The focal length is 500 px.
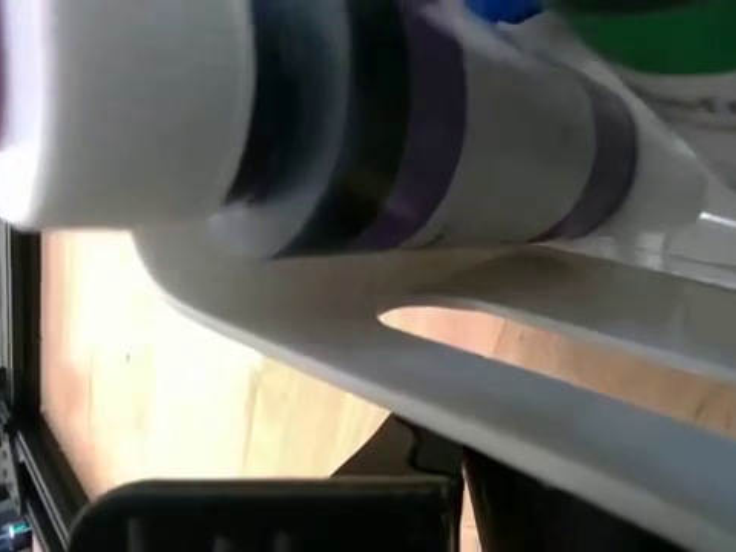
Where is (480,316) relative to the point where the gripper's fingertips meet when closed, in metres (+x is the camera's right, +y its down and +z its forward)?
(0.012, -0.009, 0.022)

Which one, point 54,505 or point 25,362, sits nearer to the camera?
point 54,505

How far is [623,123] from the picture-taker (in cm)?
9.5

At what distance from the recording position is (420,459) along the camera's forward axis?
62 millimetres

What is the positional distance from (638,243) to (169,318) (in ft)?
0.75

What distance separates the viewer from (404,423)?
72 mm

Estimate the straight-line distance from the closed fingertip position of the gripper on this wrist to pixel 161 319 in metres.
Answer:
0.20

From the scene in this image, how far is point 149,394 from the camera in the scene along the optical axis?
288 millimetres

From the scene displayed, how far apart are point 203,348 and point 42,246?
26.1 cm

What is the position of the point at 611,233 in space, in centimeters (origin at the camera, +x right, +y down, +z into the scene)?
(5.4, -0.9, 10.6)

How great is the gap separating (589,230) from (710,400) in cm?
4.2

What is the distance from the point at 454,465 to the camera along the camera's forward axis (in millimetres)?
61

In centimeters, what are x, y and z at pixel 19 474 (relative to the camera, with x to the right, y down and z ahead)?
(-29.7, 17.0, 44.2)

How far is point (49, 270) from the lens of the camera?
407 mm

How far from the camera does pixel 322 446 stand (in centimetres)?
18.1

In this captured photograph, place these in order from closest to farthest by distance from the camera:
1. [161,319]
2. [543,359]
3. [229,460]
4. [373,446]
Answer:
[373,446], [543,359], [229,460], [161,319]

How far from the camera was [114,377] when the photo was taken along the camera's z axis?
1.065ft

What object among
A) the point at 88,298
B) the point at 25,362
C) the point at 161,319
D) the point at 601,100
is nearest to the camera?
the point at 601,100

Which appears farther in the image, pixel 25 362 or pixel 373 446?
pixel 25 362

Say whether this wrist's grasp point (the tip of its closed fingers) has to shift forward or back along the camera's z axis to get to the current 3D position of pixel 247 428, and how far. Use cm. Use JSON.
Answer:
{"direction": "forward", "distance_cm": 10.8}

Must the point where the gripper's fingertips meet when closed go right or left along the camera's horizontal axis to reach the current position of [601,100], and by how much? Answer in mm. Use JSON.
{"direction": "right", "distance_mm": 26}

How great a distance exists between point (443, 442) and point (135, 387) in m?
0.28

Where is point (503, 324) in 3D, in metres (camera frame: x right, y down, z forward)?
(0.035, 0.012, 0.125)

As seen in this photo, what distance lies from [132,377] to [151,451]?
0.04 metres

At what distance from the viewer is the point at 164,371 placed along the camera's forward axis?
0.889 ft

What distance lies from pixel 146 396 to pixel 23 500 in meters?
0.26

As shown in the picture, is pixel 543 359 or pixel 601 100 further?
pixel 543 359
